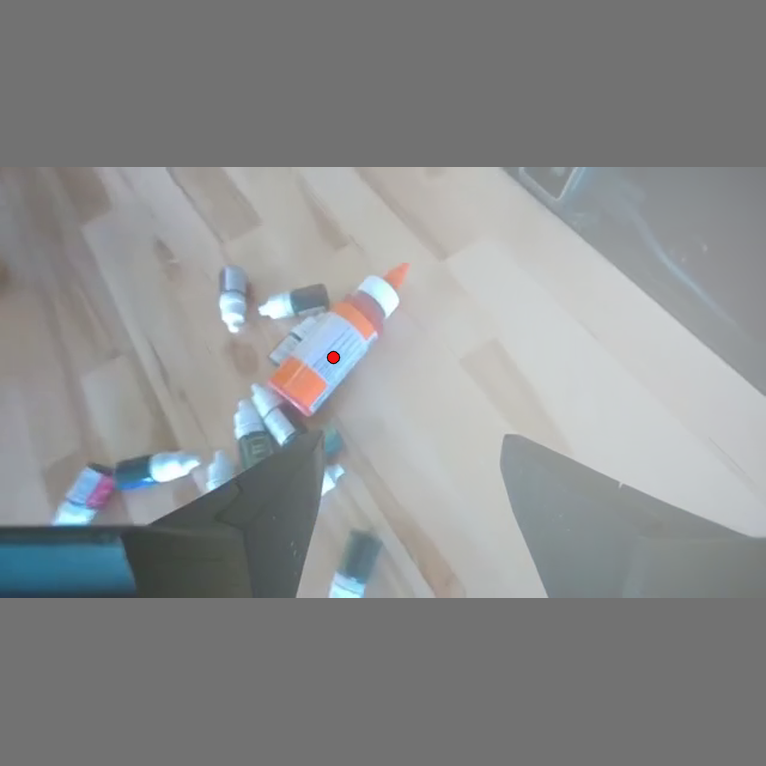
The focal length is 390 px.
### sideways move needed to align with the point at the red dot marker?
4.2 centimeters to the left

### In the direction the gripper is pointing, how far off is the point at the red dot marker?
12.7 centimeters

